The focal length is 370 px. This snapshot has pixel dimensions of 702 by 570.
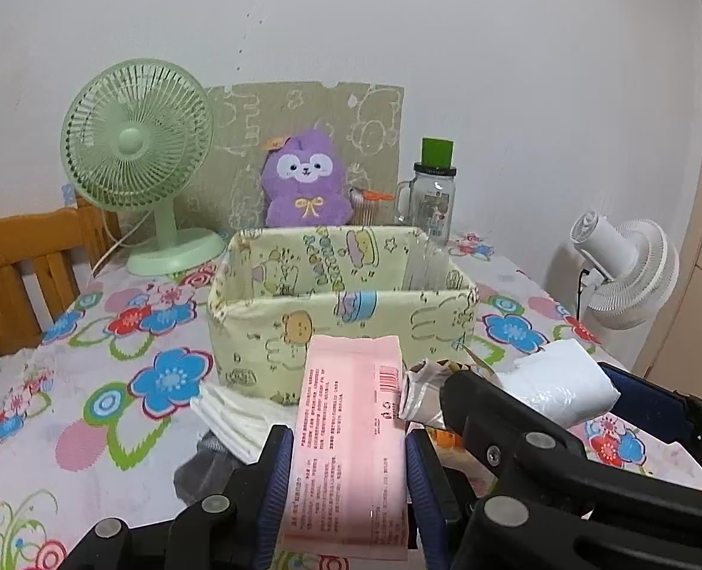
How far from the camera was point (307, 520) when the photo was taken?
90 millimetres

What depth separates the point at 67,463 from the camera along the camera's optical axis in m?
0.20

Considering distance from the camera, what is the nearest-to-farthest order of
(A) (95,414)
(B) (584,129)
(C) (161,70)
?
1. (A) (95,414)
2. (C) (161,70)
3. (B) (584,129)

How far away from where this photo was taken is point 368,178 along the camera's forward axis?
2.285 ft

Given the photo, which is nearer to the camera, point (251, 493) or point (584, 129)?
point (251, 493)

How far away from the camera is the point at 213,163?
62.6 centimetres

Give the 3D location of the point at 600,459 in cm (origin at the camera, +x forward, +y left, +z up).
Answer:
(22.2, -20.8, -13.3)

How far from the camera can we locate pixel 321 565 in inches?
6.37

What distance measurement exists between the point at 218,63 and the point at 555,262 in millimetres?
896

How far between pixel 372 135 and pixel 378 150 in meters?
0.03

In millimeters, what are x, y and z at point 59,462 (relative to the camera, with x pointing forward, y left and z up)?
(198, 237, -131)

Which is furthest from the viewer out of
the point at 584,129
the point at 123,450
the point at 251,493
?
the point at 584,129

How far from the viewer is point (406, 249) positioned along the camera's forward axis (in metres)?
0.39

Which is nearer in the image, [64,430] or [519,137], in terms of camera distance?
[64,430]

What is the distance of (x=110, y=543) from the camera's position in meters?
0.05

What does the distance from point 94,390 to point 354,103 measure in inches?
24.18

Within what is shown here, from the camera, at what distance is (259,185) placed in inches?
26.14

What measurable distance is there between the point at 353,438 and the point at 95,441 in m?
0.25

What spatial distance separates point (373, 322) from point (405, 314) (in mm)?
23

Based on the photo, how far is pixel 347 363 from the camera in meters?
0.14

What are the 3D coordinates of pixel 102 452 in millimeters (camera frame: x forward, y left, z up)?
(216, 198, -123)

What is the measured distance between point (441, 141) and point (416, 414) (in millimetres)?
540
